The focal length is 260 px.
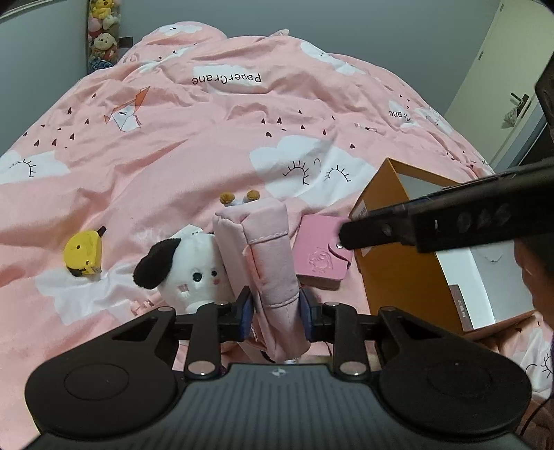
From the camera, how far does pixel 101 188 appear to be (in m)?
0.289

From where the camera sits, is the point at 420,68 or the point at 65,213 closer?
the point at 65,213

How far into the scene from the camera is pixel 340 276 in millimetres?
300

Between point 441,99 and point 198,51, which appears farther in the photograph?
point 441,99

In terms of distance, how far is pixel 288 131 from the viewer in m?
0.450

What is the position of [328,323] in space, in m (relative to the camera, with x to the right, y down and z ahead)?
(0.020, 0.037, 0.098)

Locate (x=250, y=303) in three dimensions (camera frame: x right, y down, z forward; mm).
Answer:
(-14, 36, 124)

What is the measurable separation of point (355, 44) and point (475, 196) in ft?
7.293

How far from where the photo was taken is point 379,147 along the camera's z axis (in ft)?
1.645

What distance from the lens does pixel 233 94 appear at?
54.7cm

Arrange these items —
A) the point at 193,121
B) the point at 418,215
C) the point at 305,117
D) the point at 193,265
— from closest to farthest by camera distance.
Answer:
the point at 418,215
the point at 193,265
the point at 193,121
the point at 305,117

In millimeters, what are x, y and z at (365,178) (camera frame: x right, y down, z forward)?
(164, -99, 458)

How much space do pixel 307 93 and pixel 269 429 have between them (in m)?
0.694

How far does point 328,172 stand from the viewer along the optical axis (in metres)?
0.451

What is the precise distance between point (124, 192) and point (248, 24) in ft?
6.180

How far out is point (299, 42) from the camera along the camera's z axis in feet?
2.047

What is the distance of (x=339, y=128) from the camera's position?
0.525 metres

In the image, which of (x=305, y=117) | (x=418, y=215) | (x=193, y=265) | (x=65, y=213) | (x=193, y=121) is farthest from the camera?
(x=305, y=117)

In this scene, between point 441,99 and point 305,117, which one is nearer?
point 305,117

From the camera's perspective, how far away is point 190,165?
0.339 m

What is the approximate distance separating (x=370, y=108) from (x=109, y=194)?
27.39 inches

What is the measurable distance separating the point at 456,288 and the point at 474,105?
258.0 centimetres

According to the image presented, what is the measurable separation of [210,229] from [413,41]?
238.8cm
